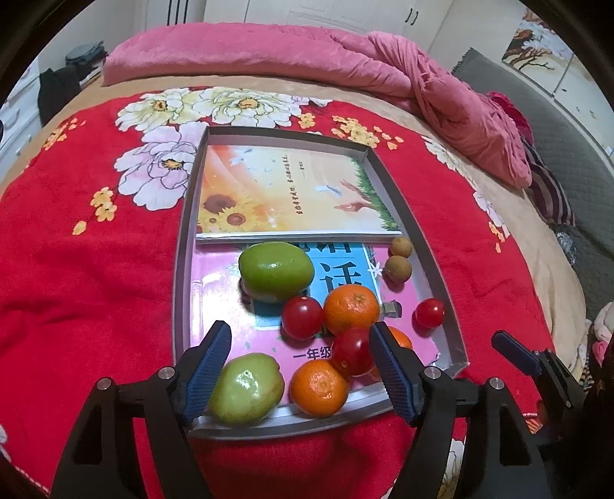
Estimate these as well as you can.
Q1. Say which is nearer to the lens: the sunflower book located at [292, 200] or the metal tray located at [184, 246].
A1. The metal tray is the nearer one.

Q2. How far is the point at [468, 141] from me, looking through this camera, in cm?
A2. Estimated at 47.7 cm.

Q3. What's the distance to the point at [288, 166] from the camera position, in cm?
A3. Depth: 25.8 cm.

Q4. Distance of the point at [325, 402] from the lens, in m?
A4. The point at [325, 402] sits about 0.126 m away.

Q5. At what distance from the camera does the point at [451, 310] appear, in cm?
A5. About 18.8 cm.

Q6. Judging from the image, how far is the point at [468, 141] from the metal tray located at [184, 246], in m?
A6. Roughly 0.715 m.

